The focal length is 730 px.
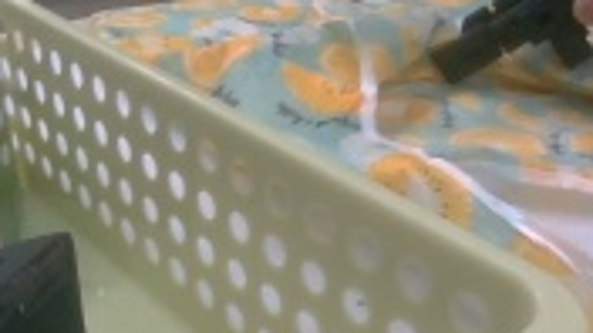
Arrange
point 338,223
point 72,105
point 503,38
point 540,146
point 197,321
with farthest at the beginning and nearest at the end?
point 503,38
point 540,146
point 72,105
point 197,321
point 338,223

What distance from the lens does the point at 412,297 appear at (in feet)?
0.52

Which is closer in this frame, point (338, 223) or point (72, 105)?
point (338, 223)

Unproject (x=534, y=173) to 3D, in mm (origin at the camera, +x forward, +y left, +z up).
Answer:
(339, -112, -3)

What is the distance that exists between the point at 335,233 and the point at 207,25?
1.159 feet

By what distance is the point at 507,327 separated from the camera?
13.9cm

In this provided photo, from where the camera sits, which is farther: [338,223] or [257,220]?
[257,220]

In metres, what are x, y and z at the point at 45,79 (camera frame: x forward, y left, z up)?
(0.272, 0.090, 0.031)

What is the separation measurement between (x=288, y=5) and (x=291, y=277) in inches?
15.42

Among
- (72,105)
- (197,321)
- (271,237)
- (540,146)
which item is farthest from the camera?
(540,146)

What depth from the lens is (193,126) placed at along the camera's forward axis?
0.680 ft

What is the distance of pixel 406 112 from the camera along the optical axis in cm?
40.1

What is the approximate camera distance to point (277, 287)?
0.20 metres

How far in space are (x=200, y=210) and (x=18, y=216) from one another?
0.10 meters

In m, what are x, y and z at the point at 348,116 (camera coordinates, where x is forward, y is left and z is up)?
(0.387, -0.028, 0.026)

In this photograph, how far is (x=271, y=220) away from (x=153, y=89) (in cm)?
5.8

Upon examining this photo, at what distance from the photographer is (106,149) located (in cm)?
25.0

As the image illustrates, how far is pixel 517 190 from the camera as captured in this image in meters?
0.32

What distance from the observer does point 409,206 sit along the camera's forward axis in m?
0.16

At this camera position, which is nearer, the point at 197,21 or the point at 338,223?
the point at 338,223

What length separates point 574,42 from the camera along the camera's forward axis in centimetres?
41.1

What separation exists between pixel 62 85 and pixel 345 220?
139 mm

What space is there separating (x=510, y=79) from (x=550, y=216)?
0.510 feet
